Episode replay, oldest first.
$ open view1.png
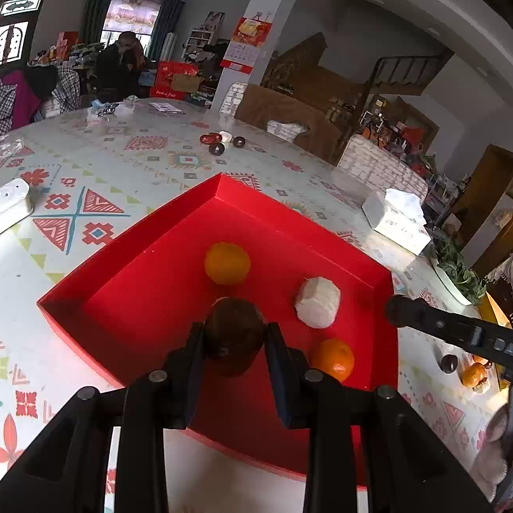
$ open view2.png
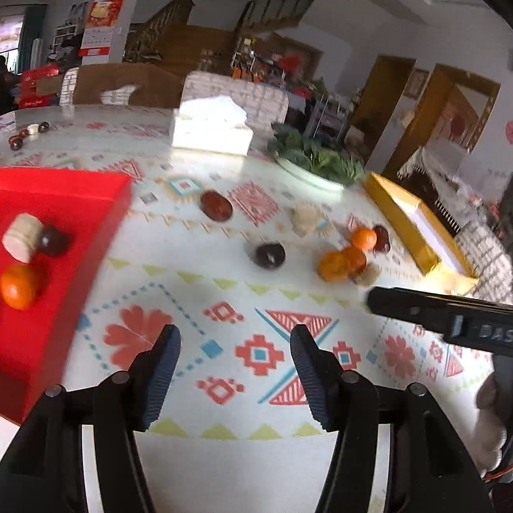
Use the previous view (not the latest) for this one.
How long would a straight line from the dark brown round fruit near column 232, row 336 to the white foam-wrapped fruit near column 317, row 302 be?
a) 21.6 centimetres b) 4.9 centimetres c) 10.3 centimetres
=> c
